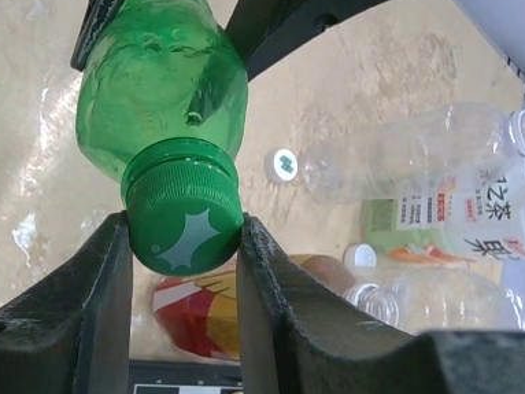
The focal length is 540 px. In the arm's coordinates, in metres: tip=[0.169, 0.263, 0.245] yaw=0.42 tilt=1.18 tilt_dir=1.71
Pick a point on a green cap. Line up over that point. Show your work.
Green cap: pixel (181, 197)
Where the gripper would land: (185, 228)
Gap right in the picture ≈ -0.011 m
Gap up in the picture ≈ 0.006 m
Picture right, in the arm's axes = (cos(yaw), sin(yaw)) = (cos(0.42), sin(0.42)) = (0.913, 0.408)
Picture up, in the arm's axes = (-sin(yaw), cos(yaw)) = (-0.408, 0.913)
Move = gap right × picture right + gap up × picture up = -0.011 × (0.913, 0.408) + 0.006 × (-0.408, 0.913) = (-0.012, 0.001) m
Goal = tip + move = (0.169, 0.263) + (-0.012, 0.001) = (0.157, 0.264) m
Length of the move = √((-0.012)² + 0.001²) = 0.012 m
Already lined up (within 0.02 m)? 0.012 < 0.02, so yes
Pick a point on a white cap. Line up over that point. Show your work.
White cap: pixel (281, 162)
Where the gripper would land: (185, 228)
Gap right in the picture ≈ 0.250 m
Gap up in the picture ≈ 0.091 m
Picture right, in the arm's axes = (cos(yaw), sin(yaw)) = (cos(0.42), sin(0.42)) = (0.913, 0.408)
Picture up, in the arm's axes = (-sin(yaw), cos(yaw)) = (-0.408, 0.913)
Move = gap right × picture right + gap up × picture up = 0.250 × (0.913, 0.408) + 0.091 × (-0.408, 0.913) = (0.191, 0.185) m
Goal = tip + move = (0.169, 0.263) + (0.191, 0.185) = (0.360, 0.448) m
Length of the move = √(0.191² + 0.185²) = 0.266 m
Already lined up (within 0.02 m)? 0.266 ≥ 0.02, so no
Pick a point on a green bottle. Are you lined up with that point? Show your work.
Green bottle: pixel (162, 96)
Where the gripper would land: (185, 228)
Gap right in the picture ≈ -0.004 m
Gap up in the picture ≈ 0.039 m
Picture right, in the arm's axes = (cos(yaw), sin(yaw)) = (cos(0.42), sin(0.42)) = (0.913, 0.408)
Picture up, in the arm's axes = (-sin(yaw), cos(yaw)) = (-0.408, 0.913)
Move = gap right × picture right + gap up × picture up = -0.004 × (0.913, 0.408) + 0.039 × (-0.408, 0.913) = (-0.020, 0.034) m
Goal = tip + move = (0.169, 0.263) + (-0.020, 0.034) = (0.149, 0.297) m
Length of the move = √((-0.020)² + 0.034²) = 0.039 m
Lined up (within 0.02 m)? 0.039 ≥ 0.02, so no
